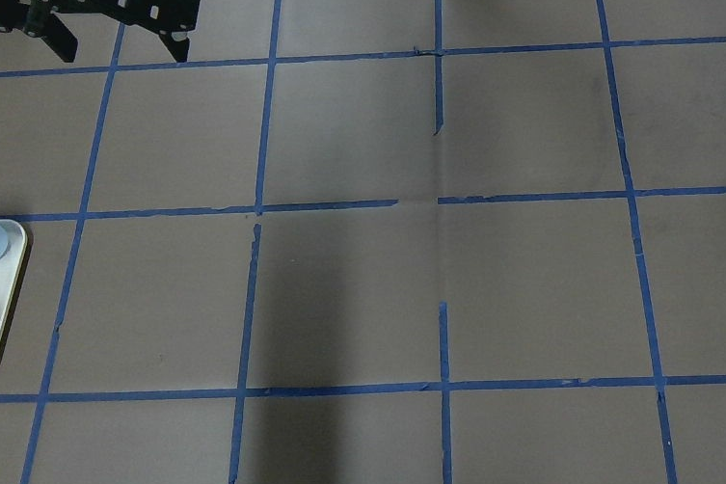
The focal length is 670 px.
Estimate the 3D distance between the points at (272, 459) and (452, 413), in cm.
21.2
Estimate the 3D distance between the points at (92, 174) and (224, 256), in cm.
24.0
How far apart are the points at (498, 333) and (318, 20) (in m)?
0.55
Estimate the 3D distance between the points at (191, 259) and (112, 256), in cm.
10.4
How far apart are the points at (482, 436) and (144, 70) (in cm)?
70.7
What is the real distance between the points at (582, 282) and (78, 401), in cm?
62.2
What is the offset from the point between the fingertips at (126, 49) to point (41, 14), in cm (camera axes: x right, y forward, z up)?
-2.8, -6.9, 0.7
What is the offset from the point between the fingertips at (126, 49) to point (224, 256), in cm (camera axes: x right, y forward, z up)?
-2.2, 33.2, -18.7
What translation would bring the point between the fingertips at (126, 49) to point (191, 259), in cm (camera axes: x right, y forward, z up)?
-6.5, 33.2, -19.1
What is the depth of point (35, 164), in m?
0.94
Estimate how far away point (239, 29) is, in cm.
103.0
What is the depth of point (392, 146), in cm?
92.4
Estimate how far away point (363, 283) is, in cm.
84.0
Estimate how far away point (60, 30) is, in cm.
52.0
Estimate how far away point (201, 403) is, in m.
0.80
